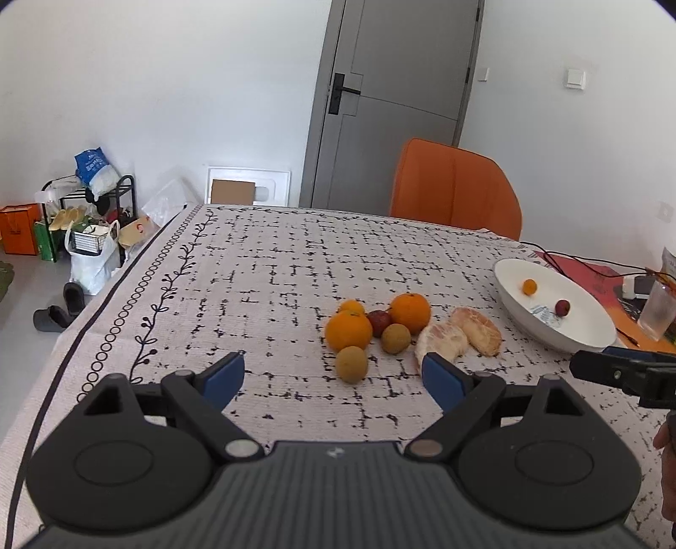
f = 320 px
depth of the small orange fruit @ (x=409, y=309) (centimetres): 28.6
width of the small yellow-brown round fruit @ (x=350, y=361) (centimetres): 2.4
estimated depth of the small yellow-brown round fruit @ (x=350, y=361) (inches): 9.1
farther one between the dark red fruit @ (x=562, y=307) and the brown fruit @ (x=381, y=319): dark red fruit
